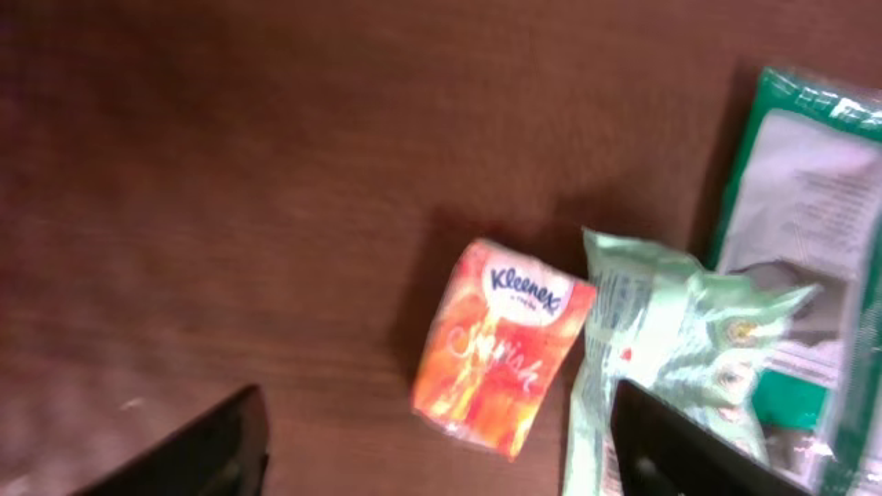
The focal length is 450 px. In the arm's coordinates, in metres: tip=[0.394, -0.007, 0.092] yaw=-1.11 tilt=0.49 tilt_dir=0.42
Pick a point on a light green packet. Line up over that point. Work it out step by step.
Light green packet: at (684, 328)
Where the gripper would land: (435, 340)
Offset right in the picture ≈ 0.094 m
Offset up in the picture ≈ 0.007 m
Picture right, in the arm's axes = (cos(yaw), sin(yaw)) = (cos(-1.11), sin(-1.11)) = (0.445, -0.896)
Picture up, in the arm's axes = (-sin(yaw), cos(yaw)) = (0.896, 0.445)
Move = offset right × picture right + offset up × picture up = 0.094 × (0.445, -0.896) + 0.007 × (0.896, 0.445) = (0.048, -0.081) m
Goal = tip + move = (0.394, -0.007) + (0.048, -0.081) = (0.442, -0.088) m
Length of the move = √(0.048² + (-0.081)²) = 0.094 m
Lined up before the move (within 0.02 m)? 0.094 ≥ 0.02, so no
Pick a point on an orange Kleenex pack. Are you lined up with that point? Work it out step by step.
Orange Kleenex pack: at (516, 305)
Where the gripper would land: (435, 340)
Offset right in the picture ≈ 0.032 m
Offset up in the picture ≈ 0.015 m
Picture right, in the arm's axes = (cos(yaw), sin(yaw)) = (cos(-1.11), sin(-1.11)) = (0.445, -0.896)
Picture up, in the arm's axes = (-sin(yaw), cos(yaw)) = (0.896, 0.445)
Move = offset right × picture right + offset up × picture up = 0.032 × (0.445, -0.896) + 0.015 × (0.896, 0.445) = (0.028, -0.022) m
Goal = tip + move = (0.394, -0.007) + (0.028, -0.022) = (0.422, -0.029) m
Length of the move = √(0.028² + (-0.022)²) = 0.036 m
Lined up (within 0.02 m)? 0.036 ≥ 0.02, so no
